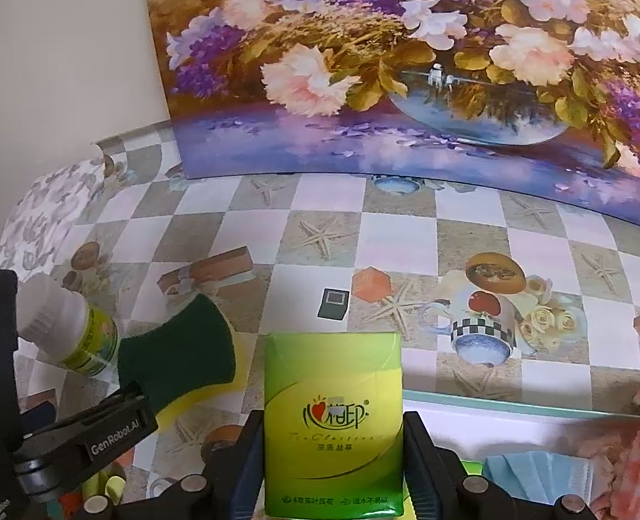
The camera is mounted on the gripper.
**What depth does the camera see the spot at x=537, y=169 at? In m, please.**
0.281 m

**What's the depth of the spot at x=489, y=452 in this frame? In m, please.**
0.176 m

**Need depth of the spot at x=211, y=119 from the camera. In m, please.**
0.324 m

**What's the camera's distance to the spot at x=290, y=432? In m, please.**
0.095 m

